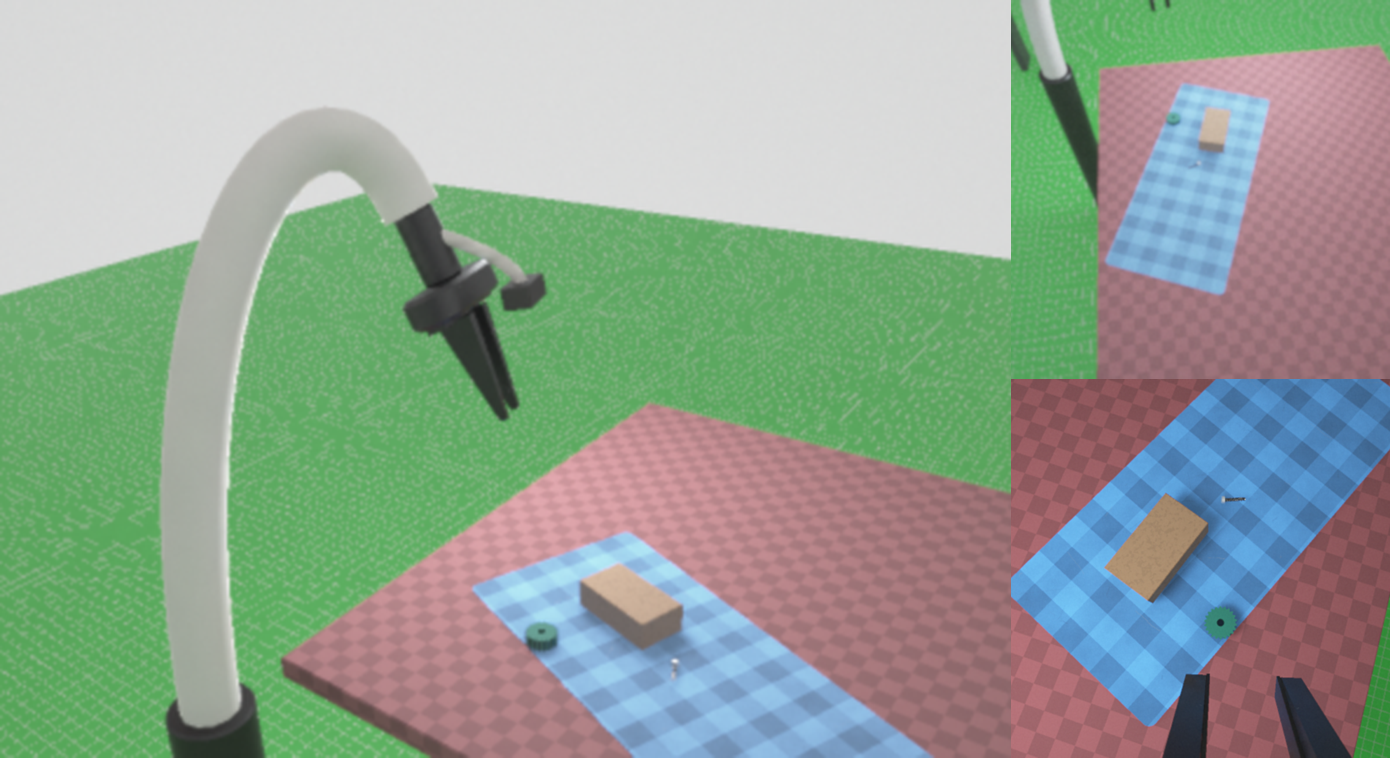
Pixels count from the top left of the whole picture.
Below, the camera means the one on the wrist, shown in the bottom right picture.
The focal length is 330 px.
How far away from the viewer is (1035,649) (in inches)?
15.23

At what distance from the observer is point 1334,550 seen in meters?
0.40

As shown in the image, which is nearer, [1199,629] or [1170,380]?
[1199,629]

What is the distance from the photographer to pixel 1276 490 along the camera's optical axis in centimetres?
41.4

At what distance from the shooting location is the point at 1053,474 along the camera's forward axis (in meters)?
0.43

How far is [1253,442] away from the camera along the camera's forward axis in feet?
1.40

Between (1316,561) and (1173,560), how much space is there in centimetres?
17.5

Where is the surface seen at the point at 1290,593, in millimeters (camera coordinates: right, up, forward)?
(108, -30, 391)

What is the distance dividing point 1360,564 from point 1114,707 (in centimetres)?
33.2

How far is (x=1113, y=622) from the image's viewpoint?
38.9 cm

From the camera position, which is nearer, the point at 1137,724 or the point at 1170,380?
the point at 1137,724

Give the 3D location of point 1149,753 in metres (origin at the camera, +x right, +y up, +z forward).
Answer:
(-0.055, -0.201, 0.362)

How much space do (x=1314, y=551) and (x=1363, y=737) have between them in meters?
0.95

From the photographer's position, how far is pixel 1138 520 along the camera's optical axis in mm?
412

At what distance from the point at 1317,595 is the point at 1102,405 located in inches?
14.59

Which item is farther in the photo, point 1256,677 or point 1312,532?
point 1312,532

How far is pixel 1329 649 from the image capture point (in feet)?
1.24

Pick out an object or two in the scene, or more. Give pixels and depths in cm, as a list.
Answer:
- gear (1226, 619): 37.2 cm
- bolt (1231, 499): 40.6 cm
- box (1158, 548): 36.8 cm
